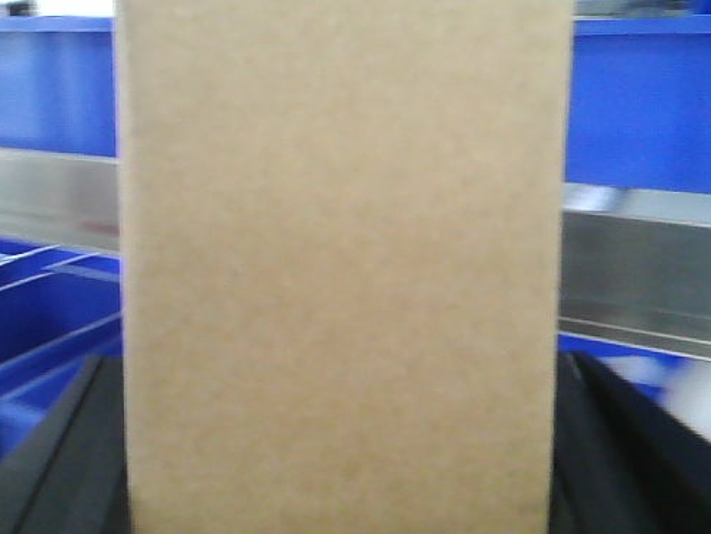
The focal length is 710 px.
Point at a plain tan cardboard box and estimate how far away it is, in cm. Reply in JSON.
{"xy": [345, 49], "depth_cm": 7.0}
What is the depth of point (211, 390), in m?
0.078
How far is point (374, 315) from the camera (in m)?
0.076
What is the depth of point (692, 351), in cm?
49.2
